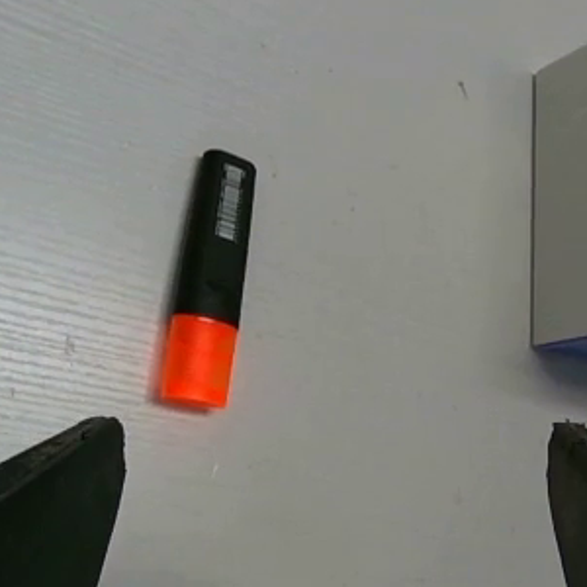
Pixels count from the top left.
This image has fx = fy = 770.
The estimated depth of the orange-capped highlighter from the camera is 30 cm.
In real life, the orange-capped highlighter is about 10 cm long.
